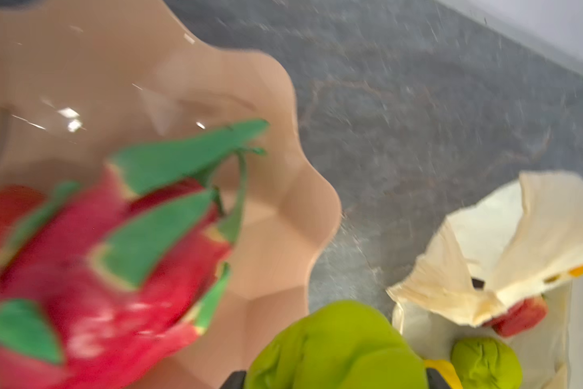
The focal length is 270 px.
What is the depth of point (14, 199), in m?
0.149
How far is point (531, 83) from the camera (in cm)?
40.5
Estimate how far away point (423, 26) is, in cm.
31.9
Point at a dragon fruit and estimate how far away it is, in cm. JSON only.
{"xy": [111, 276], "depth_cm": 11.6}
